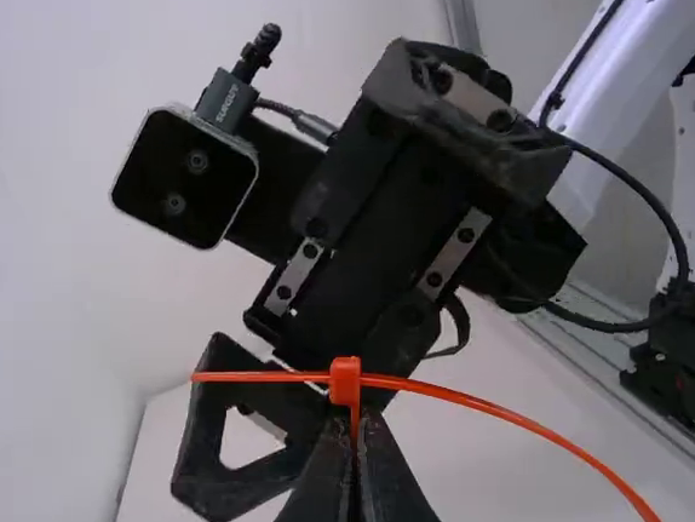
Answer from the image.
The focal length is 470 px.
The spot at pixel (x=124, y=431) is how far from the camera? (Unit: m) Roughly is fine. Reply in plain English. Depth: 0.83 meters.
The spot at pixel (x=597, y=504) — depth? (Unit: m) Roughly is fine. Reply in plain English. I'd estimate 0.47 meters.
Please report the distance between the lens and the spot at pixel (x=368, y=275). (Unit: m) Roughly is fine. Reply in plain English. About 0.18 meters from the camera.
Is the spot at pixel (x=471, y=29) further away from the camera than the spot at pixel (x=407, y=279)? Yes.
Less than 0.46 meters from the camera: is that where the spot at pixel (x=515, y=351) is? No.
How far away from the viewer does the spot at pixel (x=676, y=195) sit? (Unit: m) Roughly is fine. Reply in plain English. The spot at pixel (x=676, y=195) sits about 0.39 meters away.
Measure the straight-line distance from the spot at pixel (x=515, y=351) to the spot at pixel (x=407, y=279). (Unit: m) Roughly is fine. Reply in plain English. Approximately 0.60 meters.
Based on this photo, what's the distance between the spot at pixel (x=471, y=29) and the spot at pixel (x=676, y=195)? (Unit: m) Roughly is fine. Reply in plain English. roughly 0.55 meters
